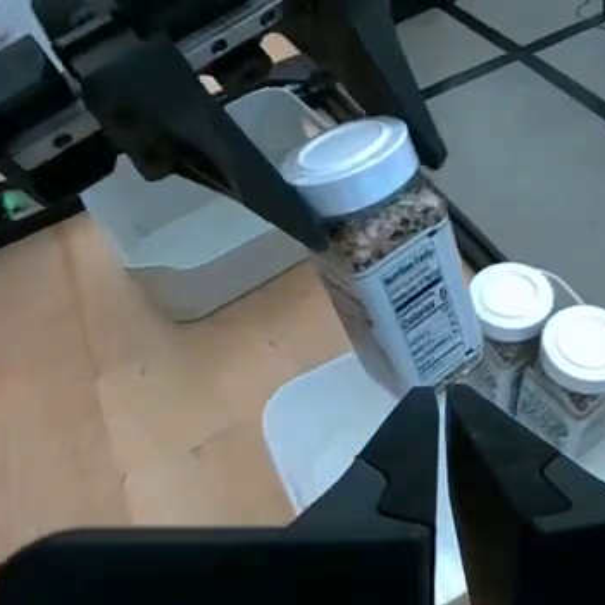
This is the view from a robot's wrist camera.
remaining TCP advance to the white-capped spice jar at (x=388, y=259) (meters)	0.080
